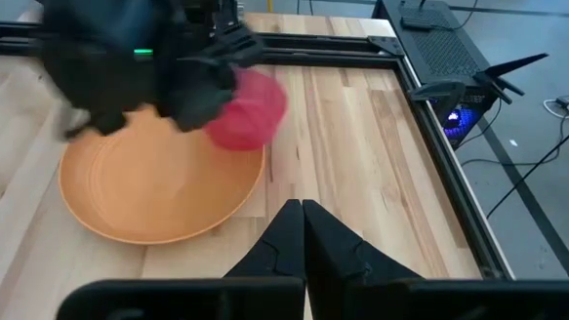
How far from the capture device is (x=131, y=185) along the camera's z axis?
15.40 inches

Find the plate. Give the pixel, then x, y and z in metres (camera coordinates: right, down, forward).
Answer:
[150, 200], at (-0.163, 0.049, 0.382)

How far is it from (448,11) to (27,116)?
129.4cm

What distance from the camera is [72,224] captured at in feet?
1.174

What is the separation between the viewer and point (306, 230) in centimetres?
8.4

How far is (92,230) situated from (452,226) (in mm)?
439

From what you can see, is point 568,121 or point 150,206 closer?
point 150,206

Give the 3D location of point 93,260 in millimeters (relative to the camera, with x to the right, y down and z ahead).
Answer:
(-208, 110, 336)

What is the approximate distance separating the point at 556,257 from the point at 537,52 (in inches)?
71.84

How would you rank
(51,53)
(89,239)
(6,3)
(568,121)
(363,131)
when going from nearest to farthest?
(51,53)
(89,239)
(363,131)
(6,3)
(568,121)

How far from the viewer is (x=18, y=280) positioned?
12.43 inches

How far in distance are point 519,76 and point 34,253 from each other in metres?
2.743

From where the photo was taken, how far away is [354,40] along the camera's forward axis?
0.625 meters

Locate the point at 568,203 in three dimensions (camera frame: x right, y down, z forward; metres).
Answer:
(1.343, 0.205, 1.527)

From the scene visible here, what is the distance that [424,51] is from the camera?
3.198 feet

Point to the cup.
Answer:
(250,112)

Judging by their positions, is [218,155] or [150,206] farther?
[218,155]

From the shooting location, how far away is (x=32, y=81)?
49.2cm

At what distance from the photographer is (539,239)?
138.4 cm
